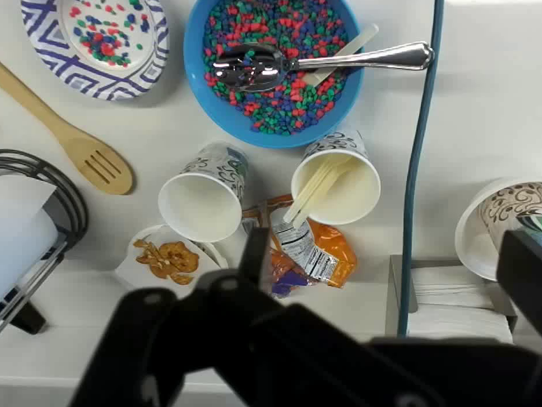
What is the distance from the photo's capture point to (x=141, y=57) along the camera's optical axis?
18.67 inches

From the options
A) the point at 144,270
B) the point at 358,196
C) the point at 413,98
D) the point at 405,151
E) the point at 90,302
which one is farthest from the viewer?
the point at 90,302

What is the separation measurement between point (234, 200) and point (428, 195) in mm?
255

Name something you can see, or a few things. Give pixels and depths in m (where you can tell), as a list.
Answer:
- bowl (195, 57): 0.434 m
- pale stick (361, 39): 0.384 m
- cable (407, 226)
- wooden spoon (71, 141): 0.565 m
- plate (118, 85): 0.486 m
- silver spoon (326, 60): 0.404 m

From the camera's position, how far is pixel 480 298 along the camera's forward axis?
1.712 ft

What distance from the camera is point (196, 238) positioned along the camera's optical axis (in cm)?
48.4

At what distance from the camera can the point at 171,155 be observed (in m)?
0.561

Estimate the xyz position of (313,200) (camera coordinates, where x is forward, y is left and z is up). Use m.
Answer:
(0.441, -0.045, 0.003)

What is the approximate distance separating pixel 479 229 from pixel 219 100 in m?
0.354

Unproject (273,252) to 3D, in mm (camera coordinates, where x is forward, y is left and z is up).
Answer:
(553, -4, -64)

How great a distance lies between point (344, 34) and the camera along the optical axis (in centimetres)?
41.0

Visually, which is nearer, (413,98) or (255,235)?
(255,235)

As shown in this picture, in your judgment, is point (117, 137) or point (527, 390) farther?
point (117, 137)

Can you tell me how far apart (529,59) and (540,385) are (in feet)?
1.543

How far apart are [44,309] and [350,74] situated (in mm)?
667

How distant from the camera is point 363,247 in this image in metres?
0.596

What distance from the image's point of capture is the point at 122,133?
555 millimetres

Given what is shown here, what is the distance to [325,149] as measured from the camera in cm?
40.6
